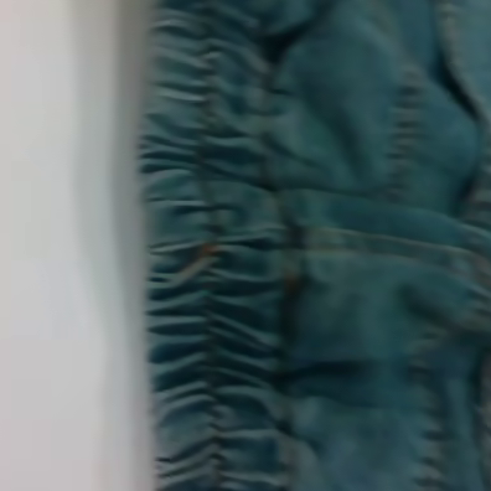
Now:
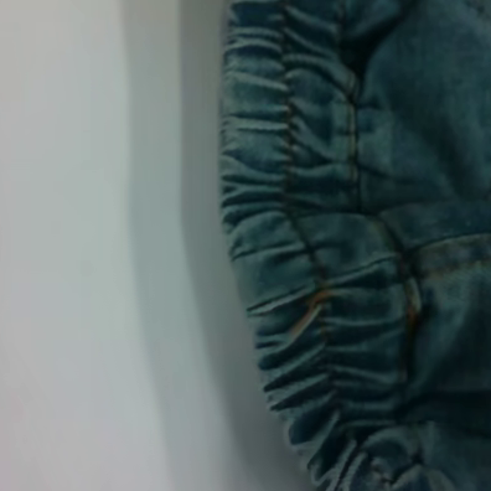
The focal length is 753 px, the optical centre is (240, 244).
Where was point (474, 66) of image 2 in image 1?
[373, 69]
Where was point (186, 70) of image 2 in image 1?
[116, 46]
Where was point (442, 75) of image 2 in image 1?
[345, 73]
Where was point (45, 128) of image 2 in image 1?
out of view
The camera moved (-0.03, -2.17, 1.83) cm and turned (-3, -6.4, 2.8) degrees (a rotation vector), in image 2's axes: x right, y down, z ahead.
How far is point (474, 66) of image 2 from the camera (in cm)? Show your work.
Match in image 1: (373, 69)
Lens distortion: small
Without the rotation = (373, 69) rotated by (3, 6.4, -2.8) degrees = (454, 13)
Disparity in y = 13 - 66 = -53 px
Pixels from centre = 13 - 244 = -231 px
Depth = (focal length × move down - pixels from centre × move ahead) / disparity = (753 × (-2.17) - (-231) × 1.83) / (-53) = (-1634.01 - (-422.73)) / (-53) = -1211.28 / (-53) = 22.9 cm
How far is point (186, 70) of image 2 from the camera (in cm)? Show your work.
Match in image 1: (116, 46)
Lens distortion: small
Without the rotation = (116, 46) rotated by (3, 6.4, -2.8) degrees = (189, 10)
Disparity in y = 10 - 70 = -60 px
Pixels from centre = 10 - 244 = -234 px
Depth = (focal length × move down - pixels from centre × move ahead) / disparity = (753 × (-2.17) - (-234) × 1.83) / (-60) = (-1634.01 - (-428.22)) / (-60) = -1205.79 / (-60) = 20.1 cm
